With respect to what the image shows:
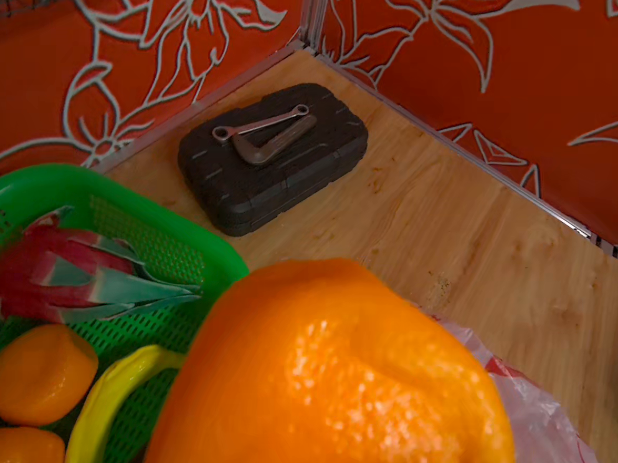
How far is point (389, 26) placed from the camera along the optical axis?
63.3 centimetres

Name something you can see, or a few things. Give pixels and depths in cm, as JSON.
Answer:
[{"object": "dragon fruit", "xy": [60, 266], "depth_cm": 31.2}, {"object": "banana", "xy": [99, 413], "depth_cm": 31.0}, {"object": "wrench", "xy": [260, 122], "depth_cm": 45.8}]

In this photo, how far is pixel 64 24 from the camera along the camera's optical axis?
0.360m

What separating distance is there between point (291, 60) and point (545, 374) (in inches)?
23.83

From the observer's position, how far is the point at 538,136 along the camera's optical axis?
23.46 inches

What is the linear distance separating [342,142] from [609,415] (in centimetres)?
45.2

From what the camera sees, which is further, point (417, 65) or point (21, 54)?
point (417, 65)

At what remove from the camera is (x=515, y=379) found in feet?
0.983

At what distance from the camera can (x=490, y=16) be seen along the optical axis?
528 millimetres

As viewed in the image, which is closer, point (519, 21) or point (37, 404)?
point (37, 404)

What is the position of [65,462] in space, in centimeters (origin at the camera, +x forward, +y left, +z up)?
(29.3, 19.2, -17.0)

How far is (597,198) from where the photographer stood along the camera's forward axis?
1.969 feet

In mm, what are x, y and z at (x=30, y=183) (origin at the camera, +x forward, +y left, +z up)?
(340, 264, 43)

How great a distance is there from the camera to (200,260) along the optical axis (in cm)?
35.2

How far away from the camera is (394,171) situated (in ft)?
1.845

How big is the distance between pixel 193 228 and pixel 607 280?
1.947 ft

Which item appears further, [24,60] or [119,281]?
[24,60]

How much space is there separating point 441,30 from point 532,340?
474 millimetres
